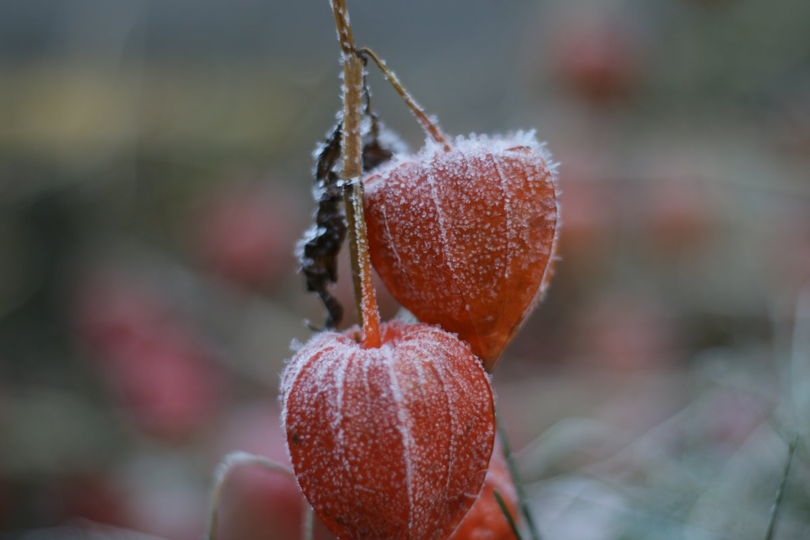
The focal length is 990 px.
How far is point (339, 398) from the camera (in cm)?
19.0
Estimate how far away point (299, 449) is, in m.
0.193
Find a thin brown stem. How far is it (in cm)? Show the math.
Pixel: (408, 98)
Endpoints: (364, 47), (449, 150)
Span in pixels = √((449 − 364)² + (150 − 47)²) = 134 px
Actual span ≈ 2.9 cm
Distance from the camera = focal length × actual span ÷ span in pixels = 990 × 2.9 ÷ 134 = 21.4 cm
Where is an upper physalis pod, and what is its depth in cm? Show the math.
Pixel: (467, 234)
Endpoints: (462, 138), (487, 370)
Span in pixels = √((487 − 462)² + (370 − 138)²) = 233 px
Actual span ≈ 4.9 cm
Distance from the camera = focal length × actual span ÷ span in pixels = 990 × 4.9 ÷ 233 = 20.8 cm
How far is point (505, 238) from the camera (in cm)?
20.6
